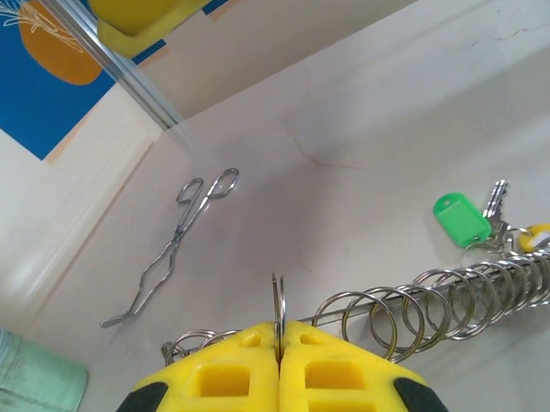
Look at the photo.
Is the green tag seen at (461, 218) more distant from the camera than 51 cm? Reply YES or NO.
NO
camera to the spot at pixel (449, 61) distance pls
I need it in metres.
roughly 0.356 m
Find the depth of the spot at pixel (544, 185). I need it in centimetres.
roughly 21.5 cm
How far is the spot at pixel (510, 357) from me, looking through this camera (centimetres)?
roughly 16.9 cm
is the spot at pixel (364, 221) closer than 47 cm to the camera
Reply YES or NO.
YES
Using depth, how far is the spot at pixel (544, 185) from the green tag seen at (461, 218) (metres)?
roughly 0.051 m
